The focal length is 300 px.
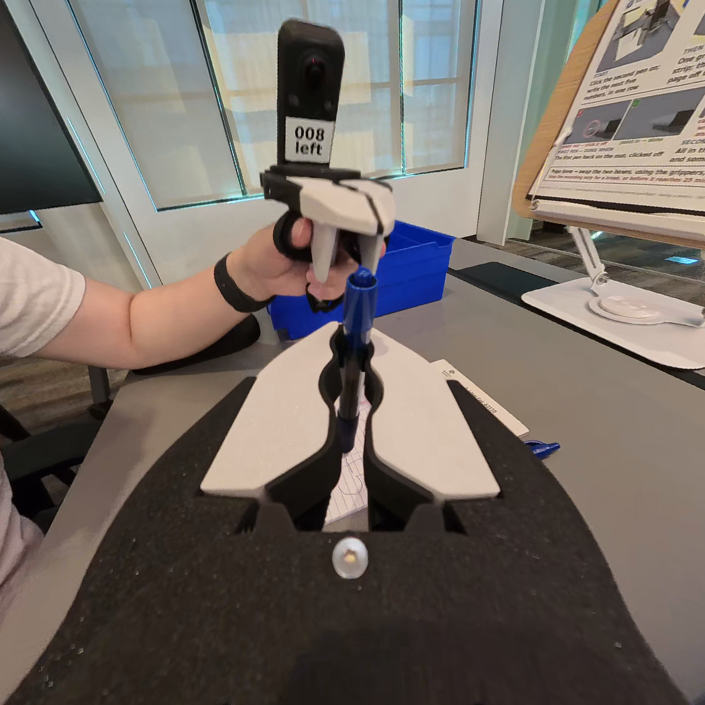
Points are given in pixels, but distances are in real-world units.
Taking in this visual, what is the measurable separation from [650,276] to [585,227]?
2660 millimetres

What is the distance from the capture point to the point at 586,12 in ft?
8.590

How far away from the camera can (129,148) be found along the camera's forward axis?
2.126 metres

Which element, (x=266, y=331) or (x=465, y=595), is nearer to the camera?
(x=465, y=595)

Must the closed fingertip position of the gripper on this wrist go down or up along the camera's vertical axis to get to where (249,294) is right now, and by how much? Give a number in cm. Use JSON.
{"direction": "up", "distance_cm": 5.1}

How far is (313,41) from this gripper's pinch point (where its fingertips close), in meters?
0.201

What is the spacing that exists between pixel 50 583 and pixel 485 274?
67.0cm

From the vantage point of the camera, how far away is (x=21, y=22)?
158.5 cm

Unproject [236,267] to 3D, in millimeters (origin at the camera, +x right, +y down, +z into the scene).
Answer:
(-117, -85, 298)

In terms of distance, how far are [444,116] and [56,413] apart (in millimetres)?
3740

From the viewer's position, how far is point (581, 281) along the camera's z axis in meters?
0.496

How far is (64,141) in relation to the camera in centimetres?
112.9

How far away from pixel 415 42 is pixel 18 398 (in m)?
3.834

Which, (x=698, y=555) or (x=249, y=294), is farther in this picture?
(x=249, y=294)

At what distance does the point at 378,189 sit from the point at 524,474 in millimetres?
181

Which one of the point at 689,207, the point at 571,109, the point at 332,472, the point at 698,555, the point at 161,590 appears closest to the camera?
the point at 161,590

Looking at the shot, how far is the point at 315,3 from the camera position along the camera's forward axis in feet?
7.058

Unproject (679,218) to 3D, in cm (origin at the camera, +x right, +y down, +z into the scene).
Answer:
(28.5, -11.7, 25.8)

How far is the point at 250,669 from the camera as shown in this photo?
0.038 m

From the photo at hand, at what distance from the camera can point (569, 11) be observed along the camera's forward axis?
237.8cm

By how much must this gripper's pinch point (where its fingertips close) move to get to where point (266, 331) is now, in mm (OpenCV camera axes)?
(-140, -25, 338)

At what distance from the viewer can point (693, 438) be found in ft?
0.783

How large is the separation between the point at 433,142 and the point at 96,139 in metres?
2.750

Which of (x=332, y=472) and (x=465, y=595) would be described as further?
(x=332, y=472)

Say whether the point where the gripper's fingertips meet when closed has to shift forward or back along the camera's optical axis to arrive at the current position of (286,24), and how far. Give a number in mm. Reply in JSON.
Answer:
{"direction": "forward", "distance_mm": 47}

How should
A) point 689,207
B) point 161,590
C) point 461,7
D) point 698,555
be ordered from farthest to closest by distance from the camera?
point 461,7, point 689,207, point 698,555, point 161,590

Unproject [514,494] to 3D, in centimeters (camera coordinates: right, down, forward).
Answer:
(3.4, 3.0, 6.2)
